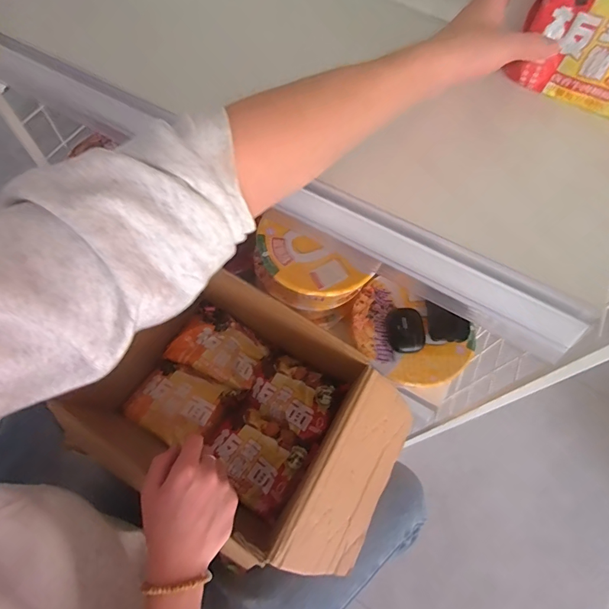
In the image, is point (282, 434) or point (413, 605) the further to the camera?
point (413, 605)

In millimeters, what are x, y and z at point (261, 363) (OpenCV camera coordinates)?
(-73, 99, 669)

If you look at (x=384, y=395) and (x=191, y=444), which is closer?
(x=191, y=444)

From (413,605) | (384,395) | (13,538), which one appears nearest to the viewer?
(13,538)

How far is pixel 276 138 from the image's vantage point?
0.23 meters

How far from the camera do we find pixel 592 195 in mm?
411

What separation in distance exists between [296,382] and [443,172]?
14.30 inches

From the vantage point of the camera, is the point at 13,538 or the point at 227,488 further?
the point at 227,488

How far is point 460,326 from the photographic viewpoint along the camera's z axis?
1.658 feet

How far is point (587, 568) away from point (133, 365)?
3.816ft

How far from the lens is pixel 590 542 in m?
0.99

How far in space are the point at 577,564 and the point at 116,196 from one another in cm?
129.8

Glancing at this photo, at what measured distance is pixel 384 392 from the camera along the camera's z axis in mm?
458

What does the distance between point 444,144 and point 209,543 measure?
1.614ft

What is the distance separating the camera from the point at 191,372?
0.64 metres

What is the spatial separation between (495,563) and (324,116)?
1.14m

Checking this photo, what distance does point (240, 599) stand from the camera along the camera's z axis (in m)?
0.43

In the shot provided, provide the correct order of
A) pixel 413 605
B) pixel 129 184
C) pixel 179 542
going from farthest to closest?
pixel 413 605, pixel 179 542, pixel 129 184

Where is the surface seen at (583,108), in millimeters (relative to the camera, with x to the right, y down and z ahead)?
(284, -199, 403)

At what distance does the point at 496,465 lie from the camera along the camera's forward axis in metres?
1.04

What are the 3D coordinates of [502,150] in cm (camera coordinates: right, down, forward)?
(22.3, -17.3, 44.7)

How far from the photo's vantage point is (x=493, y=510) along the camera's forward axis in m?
1.01

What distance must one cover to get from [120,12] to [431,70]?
460 mm
